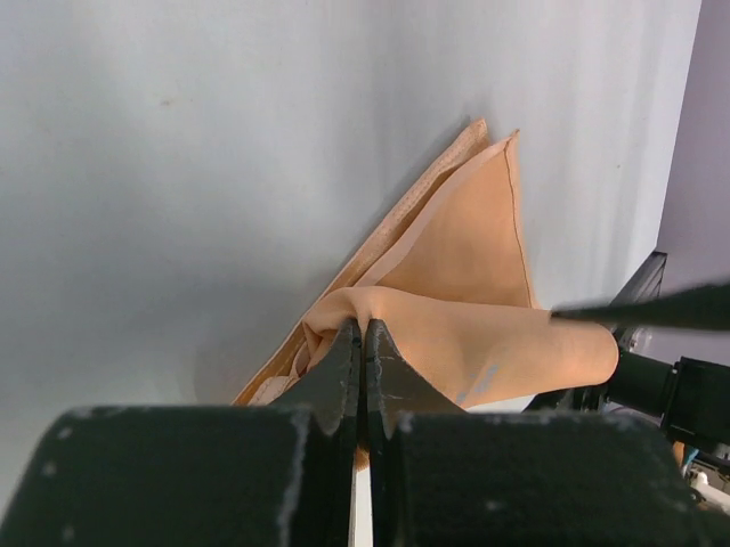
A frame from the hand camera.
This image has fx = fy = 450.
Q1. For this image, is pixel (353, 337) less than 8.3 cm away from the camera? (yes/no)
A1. no

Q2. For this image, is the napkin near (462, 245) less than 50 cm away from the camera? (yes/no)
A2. yes

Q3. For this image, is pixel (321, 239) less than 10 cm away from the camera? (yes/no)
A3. no

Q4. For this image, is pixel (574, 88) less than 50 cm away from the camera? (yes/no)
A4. yes

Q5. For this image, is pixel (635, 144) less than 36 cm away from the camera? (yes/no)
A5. no

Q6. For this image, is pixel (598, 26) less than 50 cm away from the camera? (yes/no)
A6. yes

